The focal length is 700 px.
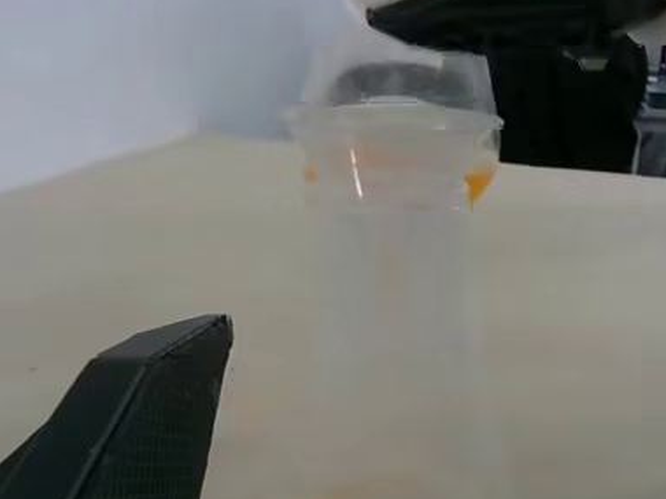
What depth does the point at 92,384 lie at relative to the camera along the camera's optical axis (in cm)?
7.4

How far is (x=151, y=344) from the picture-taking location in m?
0.09

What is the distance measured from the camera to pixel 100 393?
0.07 meters

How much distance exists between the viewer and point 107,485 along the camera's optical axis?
0.211 ft

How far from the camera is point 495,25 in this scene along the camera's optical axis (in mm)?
217

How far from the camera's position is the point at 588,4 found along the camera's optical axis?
21.2 centimetres

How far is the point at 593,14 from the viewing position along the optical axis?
0.21 meters

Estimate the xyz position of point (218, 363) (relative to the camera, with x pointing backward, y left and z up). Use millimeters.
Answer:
(-101, 16, -17)

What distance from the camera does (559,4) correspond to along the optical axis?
213 millimetres

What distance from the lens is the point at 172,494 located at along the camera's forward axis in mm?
79
